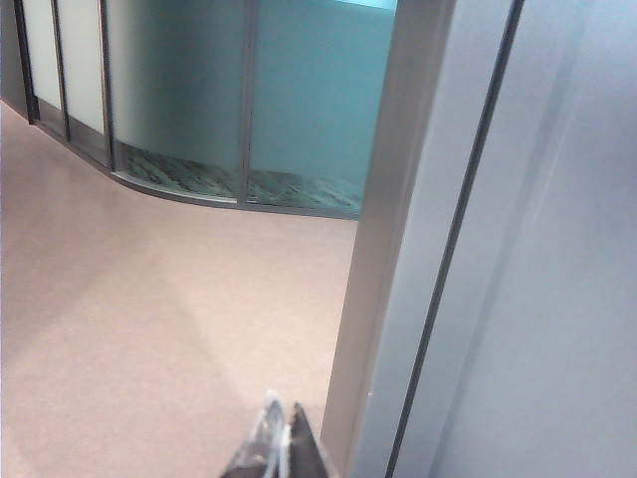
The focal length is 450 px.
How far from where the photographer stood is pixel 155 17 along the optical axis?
2.08 m

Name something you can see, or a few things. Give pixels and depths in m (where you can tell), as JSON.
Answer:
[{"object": "curved teal glass wall", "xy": [199, 90]}, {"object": "floor", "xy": [149, 319], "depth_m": 1.497}, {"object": "grey metal post", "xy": [383, 259], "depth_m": 0.238}]

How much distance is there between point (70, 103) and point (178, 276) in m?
1.60

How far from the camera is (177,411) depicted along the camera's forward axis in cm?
117.3

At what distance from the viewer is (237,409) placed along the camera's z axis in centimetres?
120.4

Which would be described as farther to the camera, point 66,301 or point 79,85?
point 79,85

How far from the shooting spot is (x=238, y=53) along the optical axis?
84.16 inches

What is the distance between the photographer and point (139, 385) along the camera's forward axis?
4.040 ft

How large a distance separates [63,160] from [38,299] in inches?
59.86

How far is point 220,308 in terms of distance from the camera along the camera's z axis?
1.61m

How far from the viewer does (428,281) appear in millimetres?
223

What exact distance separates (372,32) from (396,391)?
86.80 inches

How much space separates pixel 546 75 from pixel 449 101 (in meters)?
0.04

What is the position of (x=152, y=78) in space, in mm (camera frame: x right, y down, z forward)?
(-845, -786, 2203)

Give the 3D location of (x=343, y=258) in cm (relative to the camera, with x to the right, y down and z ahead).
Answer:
(7.9, 8.5, 209.5)

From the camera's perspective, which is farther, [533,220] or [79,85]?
[79,85]

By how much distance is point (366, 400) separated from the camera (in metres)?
0.25
